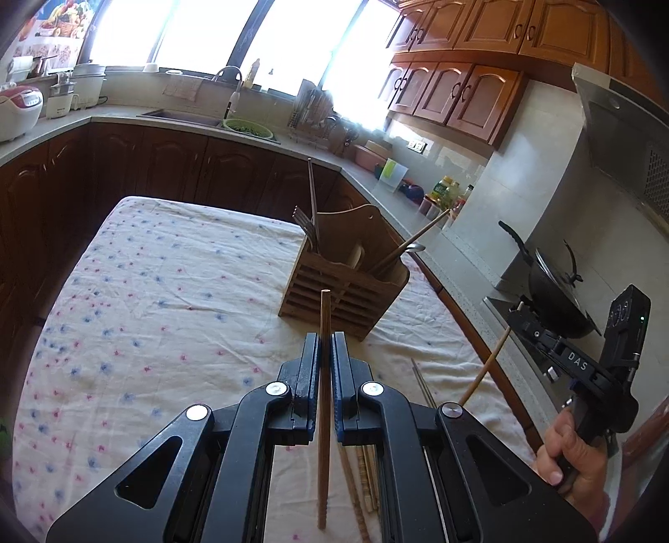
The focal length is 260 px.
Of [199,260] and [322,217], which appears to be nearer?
[322,217]

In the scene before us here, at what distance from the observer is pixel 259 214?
1374 millimetres

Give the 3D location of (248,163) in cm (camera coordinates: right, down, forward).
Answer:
(-36.4, -55.4, 117.1)

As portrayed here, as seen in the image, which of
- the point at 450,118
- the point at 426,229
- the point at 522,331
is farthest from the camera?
the point at 450,118

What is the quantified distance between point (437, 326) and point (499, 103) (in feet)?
3.199

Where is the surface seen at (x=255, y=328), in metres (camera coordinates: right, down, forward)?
(-0.089, 0.072, 0.332)

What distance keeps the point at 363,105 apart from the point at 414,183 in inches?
31.84

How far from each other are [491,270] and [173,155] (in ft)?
4.862

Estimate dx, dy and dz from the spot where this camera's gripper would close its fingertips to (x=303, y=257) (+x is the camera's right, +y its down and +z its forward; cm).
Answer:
(-2.2, -5.5, 18.6)

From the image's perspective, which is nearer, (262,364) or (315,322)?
(262,364)

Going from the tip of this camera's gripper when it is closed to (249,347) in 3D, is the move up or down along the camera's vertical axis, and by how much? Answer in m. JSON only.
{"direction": "down", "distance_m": 0.057}

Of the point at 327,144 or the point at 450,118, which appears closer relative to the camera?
the point at 450,118

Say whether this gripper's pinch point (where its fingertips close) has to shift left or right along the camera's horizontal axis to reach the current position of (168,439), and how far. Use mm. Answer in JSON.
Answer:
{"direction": "left", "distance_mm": 38}

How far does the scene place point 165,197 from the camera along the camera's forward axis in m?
1.137

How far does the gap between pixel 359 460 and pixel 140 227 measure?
499 millimetres

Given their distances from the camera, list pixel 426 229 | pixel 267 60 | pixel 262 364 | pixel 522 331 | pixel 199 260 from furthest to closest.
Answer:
pixel 267 60 > pixel 199 260 > pixel 426 229 > pixel 262 364 > pixel 522 331

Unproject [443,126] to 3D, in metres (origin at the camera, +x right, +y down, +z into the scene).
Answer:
(0.611, -0.743, 1.040)

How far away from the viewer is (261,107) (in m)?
1.416

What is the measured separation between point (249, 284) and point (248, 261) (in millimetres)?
60

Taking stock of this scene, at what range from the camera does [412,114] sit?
1.205 meters

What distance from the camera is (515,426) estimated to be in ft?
1.120

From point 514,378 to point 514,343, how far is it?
0.391 ft

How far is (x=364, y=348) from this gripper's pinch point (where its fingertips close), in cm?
27.6

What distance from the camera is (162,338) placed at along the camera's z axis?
255 millimetres

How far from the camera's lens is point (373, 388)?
0.073m

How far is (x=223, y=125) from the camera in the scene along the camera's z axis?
3.797ft

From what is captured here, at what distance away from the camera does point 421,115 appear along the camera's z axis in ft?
3.739
